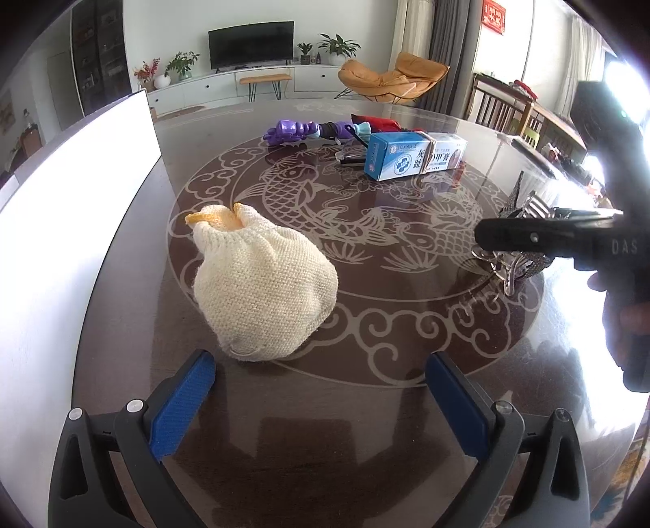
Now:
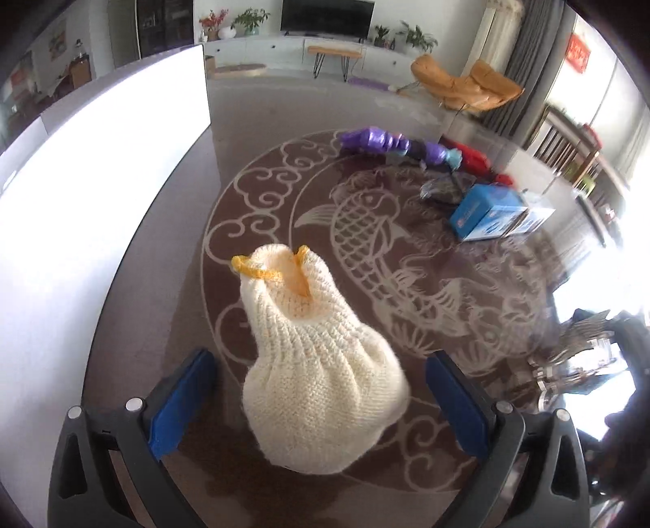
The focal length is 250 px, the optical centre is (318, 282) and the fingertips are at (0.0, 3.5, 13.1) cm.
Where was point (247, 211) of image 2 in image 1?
[197, 202]
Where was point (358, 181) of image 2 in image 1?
[281, 164]
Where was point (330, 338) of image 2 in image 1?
[251, 230]
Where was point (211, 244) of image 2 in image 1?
[173, 228]
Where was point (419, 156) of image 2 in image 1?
[332, 135]
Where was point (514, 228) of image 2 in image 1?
[428, 163]
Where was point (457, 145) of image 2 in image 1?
[366, 119]
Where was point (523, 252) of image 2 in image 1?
[447, 182]
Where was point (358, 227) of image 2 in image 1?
[284, 191]
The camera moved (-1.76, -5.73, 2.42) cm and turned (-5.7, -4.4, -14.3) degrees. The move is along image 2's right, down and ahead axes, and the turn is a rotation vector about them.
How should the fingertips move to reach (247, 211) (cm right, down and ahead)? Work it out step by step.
In image 1: (197, 202)
Lens distortion: too large to triangulate
Estimated depth ≈ 15.2 cm
Right of the camera ≈ -4.6 cm
Down from the camera ≈ -4.6 cm
From the fingertips = (right, down, depth) − fingertips = (-4.6, -4.6, 15.2) − (0.0, 3.5, 13.1) = (-4.6, -8.1, 2.1) cm
Between the fingers? no
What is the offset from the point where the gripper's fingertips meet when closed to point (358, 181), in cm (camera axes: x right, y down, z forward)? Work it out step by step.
In image 1: (281, 164)
Lens distortion: too large to triangulate
Estimated depth ≈ 17.9 cm
Right of the camera ≈ 3.0 cm
Down from the camera ≈ -7.7 cm
From the fingertips = (right, down, depth) − fingertips = (3.0, -7.7, 17.9) − (0.0, 3.5, 13.1) = (3.0, -11.2, 4.8) cm
Between the fingers? no
